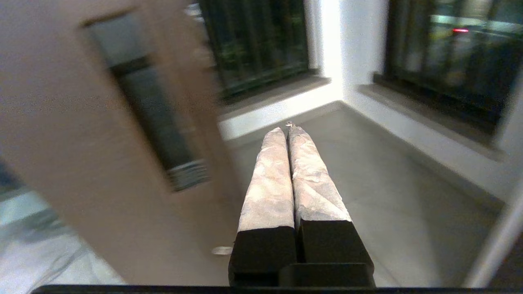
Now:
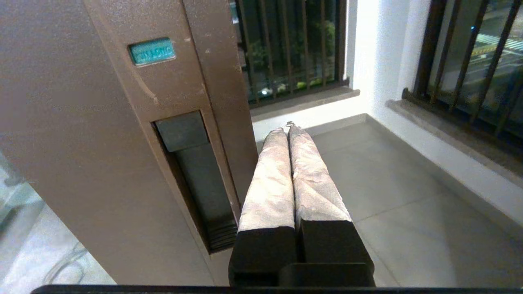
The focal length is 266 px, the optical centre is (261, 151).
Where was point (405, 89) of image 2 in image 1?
[374, 73]
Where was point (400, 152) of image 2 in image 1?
[375, 135]
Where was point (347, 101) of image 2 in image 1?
[319, 89]
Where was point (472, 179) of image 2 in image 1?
[443, 155]
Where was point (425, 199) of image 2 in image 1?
[401, 178]
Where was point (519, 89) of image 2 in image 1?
[476, 63]
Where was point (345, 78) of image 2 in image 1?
[315, 67]
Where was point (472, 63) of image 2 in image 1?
[433, 43]
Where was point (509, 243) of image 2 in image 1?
[480, 212]
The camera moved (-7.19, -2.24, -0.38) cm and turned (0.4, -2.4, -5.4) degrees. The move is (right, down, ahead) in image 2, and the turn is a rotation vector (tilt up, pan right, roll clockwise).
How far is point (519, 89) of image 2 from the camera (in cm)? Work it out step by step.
Same point in image 1: (476, 63)
Lens distortion: small
Corrected for the turn = (476, 63) rotated by (-0.4, 2.4, 5.4) degrees = (502, 84)
Parallax in x = 502 − 519 = -17 px
Pixels from centre = 502 − 261 = 241 px
Depth = (focal length × move right − pixels from centre × move ahead) ÷ parallax = (266 × (-7.19) − 241 × (-0.38)) ÷ (-17) = (-1912.54 − (-91.58)) ÷ (-17) = -1820.96 ÷ (-17) = 107.1 cm
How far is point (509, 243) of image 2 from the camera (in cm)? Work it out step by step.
Same point in image 1: (480, 212)
Lens distortion: small
Corrected for the turn = (480, 212) rotated by (-0.4, 2.4, 5.4) degrees = (493, 238)
Parallax in x = 493 − 509 = -16 px
Pixels from centre = 493 − 261 = 232 px
Depth = (focal length × move right − pixels from centre × move ahead) ÷ parallax = (266 × (-7.19) − 232 × (-0.38)) ÷ (-16) = (-1912.54 − (-88.16)) ÷ (-16) = -1824.38 ÷ (-16) = 114.0 cm
